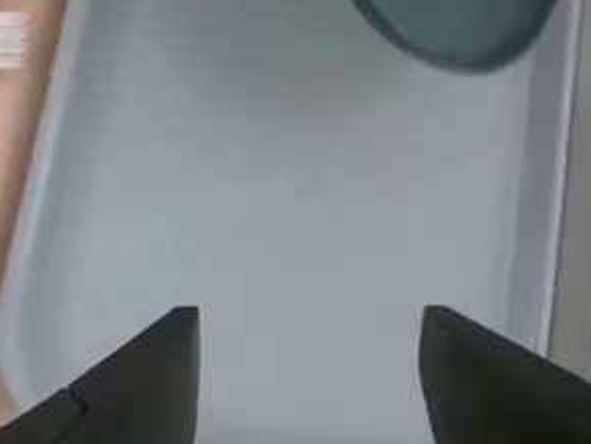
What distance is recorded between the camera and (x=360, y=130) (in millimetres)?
410

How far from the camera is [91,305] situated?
12.42 inches

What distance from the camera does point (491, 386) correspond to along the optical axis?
0.083 m

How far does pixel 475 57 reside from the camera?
339 millimetres

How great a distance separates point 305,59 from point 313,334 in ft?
0.532

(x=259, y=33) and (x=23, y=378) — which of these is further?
(x=259, y=33)

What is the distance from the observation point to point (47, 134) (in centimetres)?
29.1

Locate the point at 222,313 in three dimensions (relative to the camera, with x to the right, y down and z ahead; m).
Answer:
(-0.040, 0.050, 0.354)

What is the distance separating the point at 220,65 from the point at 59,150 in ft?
0.349

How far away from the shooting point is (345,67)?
407mm

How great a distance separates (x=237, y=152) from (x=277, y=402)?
142 millimetres

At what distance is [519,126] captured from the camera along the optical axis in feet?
1.596

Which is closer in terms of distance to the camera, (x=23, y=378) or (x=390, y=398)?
(x=23, y=378)

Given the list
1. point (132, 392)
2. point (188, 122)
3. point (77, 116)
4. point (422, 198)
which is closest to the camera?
point (132, 392)

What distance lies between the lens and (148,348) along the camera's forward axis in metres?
0.086

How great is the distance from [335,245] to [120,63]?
16.2 cm

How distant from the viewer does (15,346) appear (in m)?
0.279

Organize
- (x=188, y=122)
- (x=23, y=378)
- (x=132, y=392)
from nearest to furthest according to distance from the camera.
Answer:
(x=132, y=392) < (x=23, y=378) < (x=188, y=122)

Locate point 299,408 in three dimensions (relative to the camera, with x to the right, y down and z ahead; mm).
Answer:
(2, 107, 377)

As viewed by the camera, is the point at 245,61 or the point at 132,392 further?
the point at 245,61

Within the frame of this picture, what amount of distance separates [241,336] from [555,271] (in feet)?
0.800

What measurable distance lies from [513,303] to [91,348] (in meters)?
0.294

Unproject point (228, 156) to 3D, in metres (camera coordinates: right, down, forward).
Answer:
(-0.037, -0.036, 0.361)
